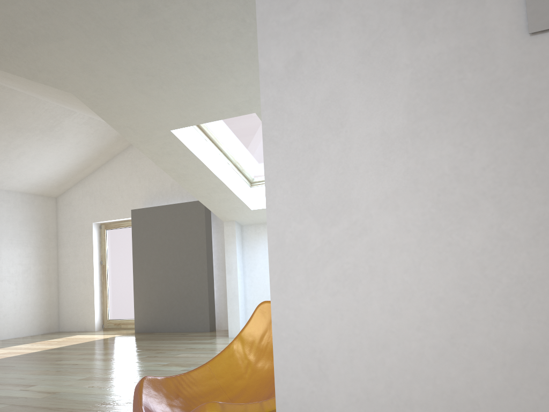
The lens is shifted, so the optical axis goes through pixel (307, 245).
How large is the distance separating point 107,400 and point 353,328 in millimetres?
3326

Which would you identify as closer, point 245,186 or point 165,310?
point 245,186

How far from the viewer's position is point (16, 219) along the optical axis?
29.8ft

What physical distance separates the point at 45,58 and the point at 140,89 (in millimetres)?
836

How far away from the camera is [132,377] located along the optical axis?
14.1ft

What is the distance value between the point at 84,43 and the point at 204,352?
136 inches

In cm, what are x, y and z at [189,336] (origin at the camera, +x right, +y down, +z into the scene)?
(-187, 143, 753)

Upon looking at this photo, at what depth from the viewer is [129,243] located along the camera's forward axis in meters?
9.40

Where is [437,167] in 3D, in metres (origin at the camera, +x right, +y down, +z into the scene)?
(0.18, -0.11, 0.65)

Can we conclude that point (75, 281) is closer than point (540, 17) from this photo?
No

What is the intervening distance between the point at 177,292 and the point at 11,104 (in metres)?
3.78

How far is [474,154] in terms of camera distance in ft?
2.09

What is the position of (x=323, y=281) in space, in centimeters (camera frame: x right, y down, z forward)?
(2, 5, 71)

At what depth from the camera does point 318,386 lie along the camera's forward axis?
0.71 m

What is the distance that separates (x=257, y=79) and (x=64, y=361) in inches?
154

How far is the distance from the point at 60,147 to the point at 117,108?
13.9 ft

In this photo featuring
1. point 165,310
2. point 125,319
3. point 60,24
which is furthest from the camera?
point 125,319

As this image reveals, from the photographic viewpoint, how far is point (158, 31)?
3930 millimetres

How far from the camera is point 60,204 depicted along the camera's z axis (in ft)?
32.4

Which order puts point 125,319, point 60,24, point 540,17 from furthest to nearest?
point 125,319
point 60,24
point 540,17

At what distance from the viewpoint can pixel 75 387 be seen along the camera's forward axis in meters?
4.02

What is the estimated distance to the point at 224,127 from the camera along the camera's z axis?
566cm

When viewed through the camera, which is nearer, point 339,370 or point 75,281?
point 339,370
